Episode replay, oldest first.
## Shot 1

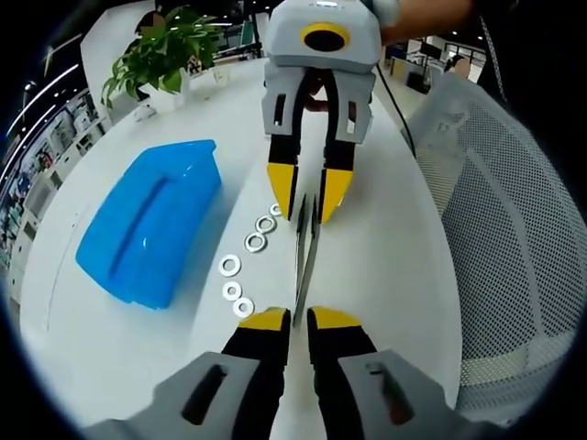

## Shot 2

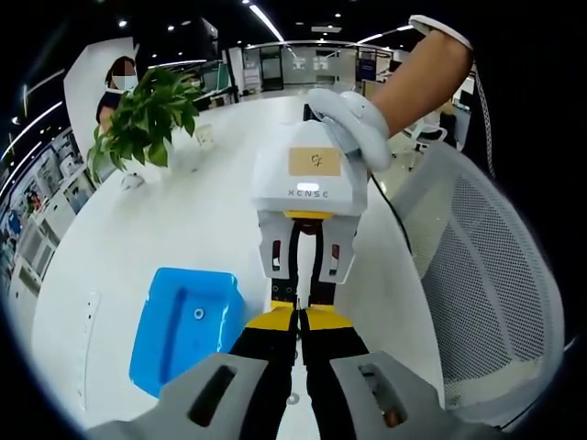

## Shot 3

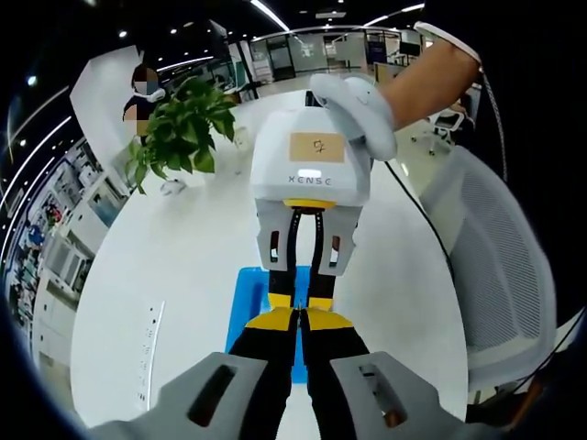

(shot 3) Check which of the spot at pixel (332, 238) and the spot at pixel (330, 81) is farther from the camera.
I'd go with the spot at pixel (332, 238).
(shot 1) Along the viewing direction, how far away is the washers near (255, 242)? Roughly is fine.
Estimated at 16 centimeters.
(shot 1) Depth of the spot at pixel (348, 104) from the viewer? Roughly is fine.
Its depth is about 12 centimeters.
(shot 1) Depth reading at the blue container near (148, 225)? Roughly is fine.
Its depth is about 17 centimeters.
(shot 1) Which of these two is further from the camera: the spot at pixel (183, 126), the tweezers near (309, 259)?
I'd go with the spot at pixel (183, 126).
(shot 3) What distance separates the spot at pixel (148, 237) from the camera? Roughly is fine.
I'd say 47 centimeters.
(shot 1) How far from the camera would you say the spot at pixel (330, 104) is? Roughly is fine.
It's 13 centimeters away.
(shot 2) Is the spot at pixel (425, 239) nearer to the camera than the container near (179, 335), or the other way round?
The container near (179, 335) is nearer the lens.
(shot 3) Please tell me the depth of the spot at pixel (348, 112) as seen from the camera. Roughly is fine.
The camera is 9 centimeters from the spot at pixel (348, 112).
